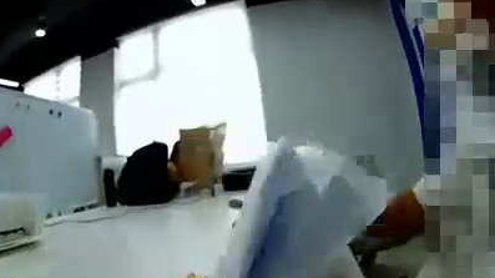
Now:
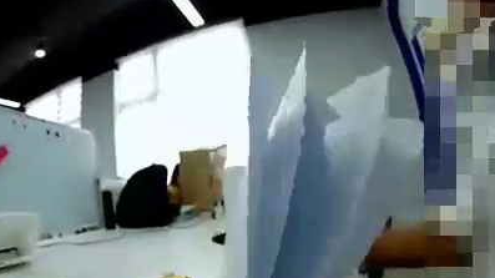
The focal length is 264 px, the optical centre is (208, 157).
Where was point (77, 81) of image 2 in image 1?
[77, 60]
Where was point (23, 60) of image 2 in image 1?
[22, 40]
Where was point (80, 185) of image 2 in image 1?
[81, 163]
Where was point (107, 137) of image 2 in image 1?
[107, 115]
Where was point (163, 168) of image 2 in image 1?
[164, 146]
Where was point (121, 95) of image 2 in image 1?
[121, 73]
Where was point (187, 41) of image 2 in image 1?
[189, 20]
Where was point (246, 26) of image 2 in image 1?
[247, 7]
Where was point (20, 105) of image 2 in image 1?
[19, 84]
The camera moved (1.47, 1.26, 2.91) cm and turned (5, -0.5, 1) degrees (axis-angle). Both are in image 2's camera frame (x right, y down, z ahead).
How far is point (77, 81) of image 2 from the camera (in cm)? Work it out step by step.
Same point in image 1: (77, 60)
Lens distortion: too large to triangulate
Depth ≈ 349.5 cm
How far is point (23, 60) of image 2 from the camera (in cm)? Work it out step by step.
Same point in image 1: (22, 40)
Lens distortion: too large to triangulate
Depth ≈ 283.5 cm
